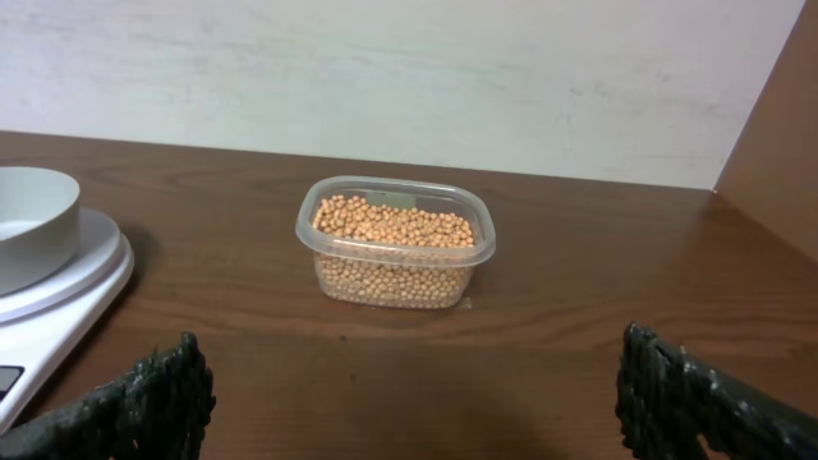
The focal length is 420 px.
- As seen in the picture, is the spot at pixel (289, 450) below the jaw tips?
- Yes.
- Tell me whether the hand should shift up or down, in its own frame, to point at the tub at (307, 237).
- It's down.
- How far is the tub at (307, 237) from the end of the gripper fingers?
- The gap is 22.6 cm.
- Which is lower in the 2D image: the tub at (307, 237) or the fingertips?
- In the 2D image, the fingertips appear lower than the tub at (307, 237).
